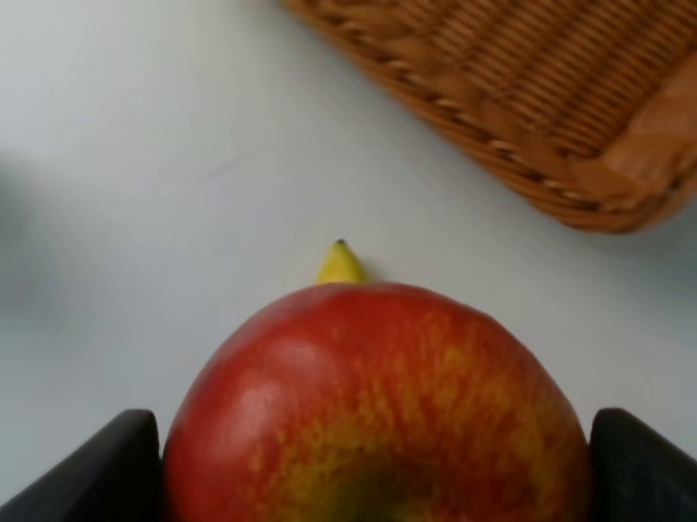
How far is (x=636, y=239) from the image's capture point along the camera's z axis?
1.055 feet

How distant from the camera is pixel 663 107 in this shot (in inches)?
11.61

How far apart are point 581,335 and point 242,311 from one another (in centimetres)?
16.7

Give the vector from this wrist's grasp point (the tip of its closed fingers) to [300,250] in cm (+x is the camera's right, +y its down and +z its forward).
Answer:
(-2.8, -3.6, 21.2)

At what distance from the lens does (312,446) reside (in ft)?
0.301

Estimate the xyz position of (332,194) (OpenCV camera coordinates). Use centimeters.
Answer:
(-0.9, -3.4, 33.2)

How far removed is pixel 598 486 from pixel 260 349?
60 millimetres

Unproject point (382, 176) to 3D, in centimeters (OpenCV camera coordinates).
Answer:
(1.6, -4.3, 33.1)

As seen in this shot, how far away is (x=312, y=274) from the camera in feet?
1.089

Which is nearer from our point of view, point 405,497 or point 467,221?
point 405,497

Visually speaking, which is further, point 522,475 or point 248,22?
point 248,22

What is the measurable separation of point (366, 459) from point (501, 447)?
2.0cm

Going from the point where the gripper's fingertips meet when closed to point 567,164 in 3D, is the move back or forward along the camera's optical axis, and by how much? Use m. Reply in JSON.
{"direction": "forward", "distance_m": 0.175}

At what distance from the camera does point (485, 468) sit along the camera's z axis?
0.311 ft

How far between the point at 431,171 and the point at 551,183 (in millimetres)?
75

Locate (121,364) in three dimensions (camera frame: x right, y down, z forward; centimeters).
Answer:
(-11.7, 5.2, 34.1)

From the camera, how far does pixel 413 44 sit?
0.965 feet

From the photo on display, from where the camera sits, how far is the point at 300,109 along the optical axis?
0.333 meters

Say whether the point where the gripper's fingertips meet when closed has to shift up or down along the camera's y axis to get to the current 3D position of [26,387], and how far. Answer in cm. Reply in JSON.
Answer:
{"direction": "down", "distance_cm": 3.5}

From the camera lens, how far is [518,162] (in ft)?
0.875

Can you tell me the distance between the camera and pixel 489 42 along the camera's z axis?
316 mm

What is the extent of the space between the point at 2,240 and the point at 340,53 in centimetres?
19.9

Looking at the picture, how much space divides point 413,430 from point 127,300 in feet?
0.908

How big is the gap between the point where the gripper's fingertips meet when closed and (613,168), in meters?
0.219
